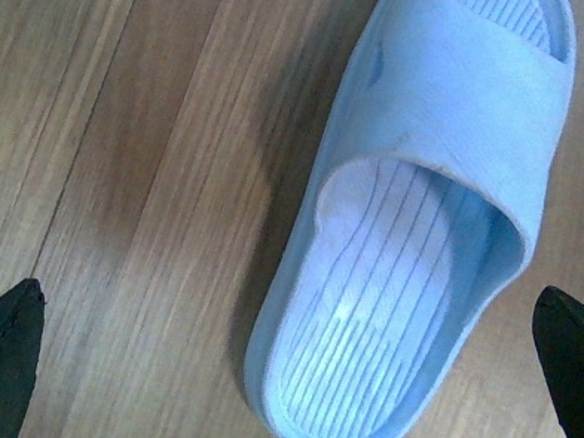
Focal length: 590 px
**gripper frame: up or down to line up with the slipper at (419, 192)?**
It's down.

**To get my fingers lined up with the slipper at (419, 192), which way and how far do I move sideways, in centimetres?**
Probably 7.0 cm to the right.

